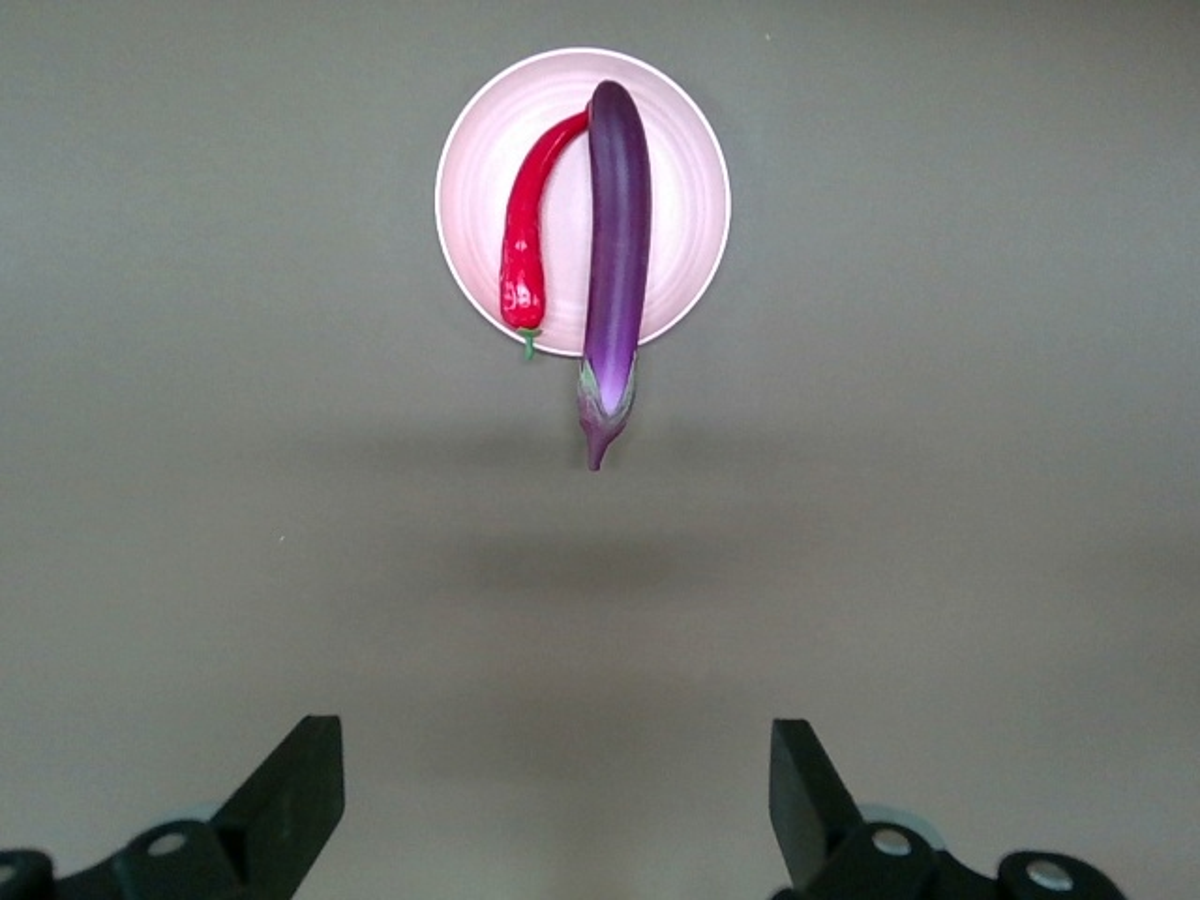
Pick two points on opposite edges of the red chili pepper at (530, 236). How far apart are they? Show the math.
Physical size ≈ 13.5 cm
Edge pixels: (511, 324), (556, 125)
Size in the image = √((556 − 511)² + (324 − 125)²) = 204 px
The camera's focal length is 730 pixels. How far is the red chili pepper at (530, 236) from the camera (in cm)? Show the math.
Depth = focal length × physical size / size in the image = 730 × 13.5 / 204 = 48.3 cm
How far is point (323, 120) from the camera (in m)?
0.493
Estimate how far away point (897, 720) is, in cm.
59.2
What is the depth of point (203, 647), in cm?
56.8
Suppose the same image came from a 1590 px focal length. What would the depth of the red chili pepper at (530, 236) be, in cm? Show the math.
Depth = focal length × physical size / size in the image = 1590 × 13.5 / 204 = 105.2 cm
